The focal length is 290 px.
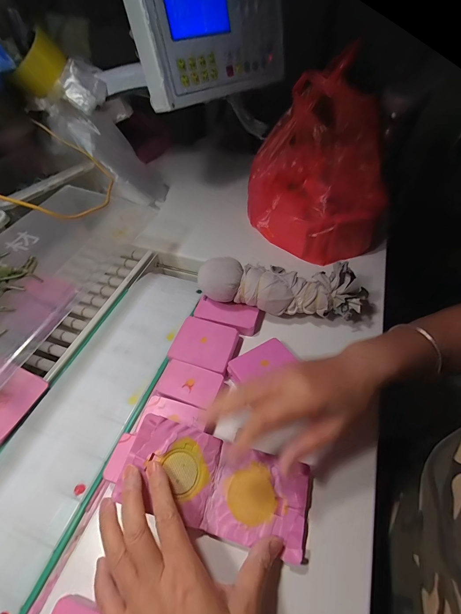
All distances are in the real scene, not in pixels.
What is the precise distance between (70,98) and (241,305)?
17.33 inches

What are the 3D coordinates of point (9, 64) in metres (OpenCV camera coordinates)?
(-0.286, -0.314, 0.376)

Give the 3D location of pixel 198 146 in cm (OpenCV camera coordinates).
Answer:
(-10.2, -51.2, 92.7)

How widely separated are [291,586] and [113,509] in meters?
0.17

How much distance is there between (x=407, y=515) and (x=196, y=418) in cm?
23.6

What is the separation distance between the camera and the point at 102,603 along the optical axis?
22.4 cm

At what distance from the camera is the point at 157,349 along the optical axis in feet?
1.27

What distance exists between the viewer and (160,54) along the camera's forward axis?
1.275ft

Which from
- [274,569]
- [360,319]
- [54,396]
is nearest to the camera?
[274,569]

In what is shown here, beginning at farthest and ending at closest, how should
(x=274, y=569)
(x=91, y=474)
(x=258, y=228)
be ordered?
(x=258, y=228), (x=91, y=474), (x=274, y=569)

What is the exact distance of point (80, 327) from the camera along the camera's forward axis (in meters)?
0.43

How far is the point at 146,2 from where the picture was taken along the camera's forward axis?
359 millimetres

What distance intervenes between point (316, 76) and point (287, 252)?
9.92 inches

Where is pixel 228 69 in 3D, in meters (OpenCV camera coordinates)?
(-0.004, -0.374, 0.457)

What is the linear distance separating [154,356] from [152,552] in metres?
0.20

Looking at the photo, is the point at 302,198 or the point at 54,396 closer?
the point at 54,396

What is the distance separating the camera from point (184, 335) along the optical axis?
1.279 ft

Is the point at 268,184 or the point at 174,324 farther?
the point at 268,184

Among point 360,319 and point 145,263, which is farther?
point 145,263

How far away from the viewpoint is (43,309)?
432mm

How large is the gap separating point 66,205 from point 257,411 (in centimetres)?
50.5

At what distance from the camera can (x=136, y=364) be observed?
37.4 cm

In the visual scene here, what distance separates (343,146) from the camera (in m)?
0.43
